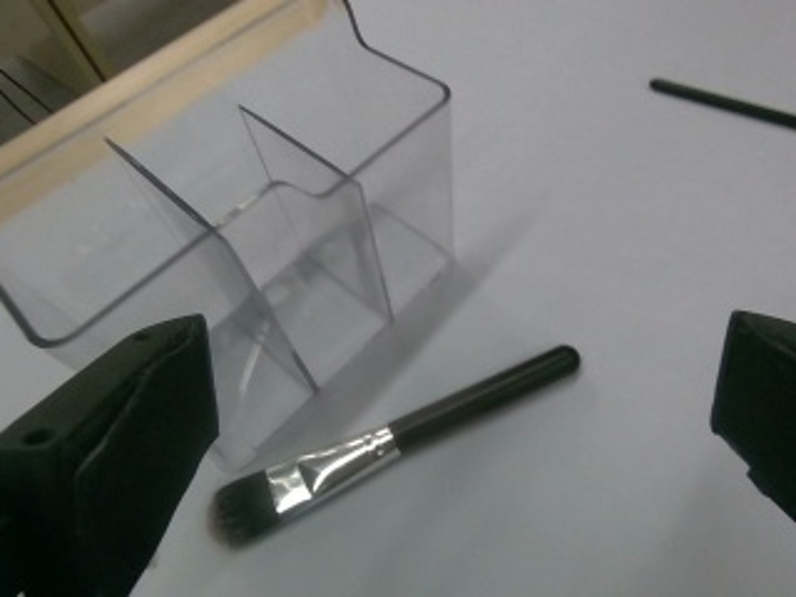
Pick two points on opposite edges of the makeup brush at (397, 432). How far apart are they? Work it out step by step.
Actual span ≈ 14.1 cm
Edge pixels: (215, 523), (571, 346)
Apparent span = sqrt((571 - 215)^2 + (523 - 346)^2) = 398 px
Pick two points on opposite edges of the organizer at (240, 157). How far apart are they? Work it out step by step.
Actual span ≈ 11.1 cm
Edge pixels: (129, 98), (361, 343)
Apparent span = sqrt((361 - 129)^2 + (343 - 98)^2) = 337 px
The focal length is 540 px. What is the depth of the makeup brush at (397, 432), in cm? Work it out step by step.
Distance from the camera = focal length * actual span / apparent span = 540 * 14.1 / 398 = 19.1 cm
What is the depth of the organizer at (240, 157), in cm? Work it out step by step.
Distance from the camera = focal length * actual span / apparent span = 540 * 11.1 / 337 = 17.8 cm
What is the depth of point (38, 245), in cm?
14.9
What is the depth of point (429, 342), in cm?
21.6
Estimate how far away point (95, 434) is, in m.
0.063
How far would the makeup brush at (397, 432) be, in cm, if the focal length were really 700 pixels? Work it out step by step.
Distance from the camera = focal length * actual span / apparent span = 700 * 14.1 / 398 = 24.8 cm
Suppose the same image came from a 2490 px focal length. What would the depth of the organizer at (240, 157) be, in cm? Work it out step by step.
Distance from the camera = focal length * actual span / apparent span = 2490 * 11.1 / 337 = 82.0 cm
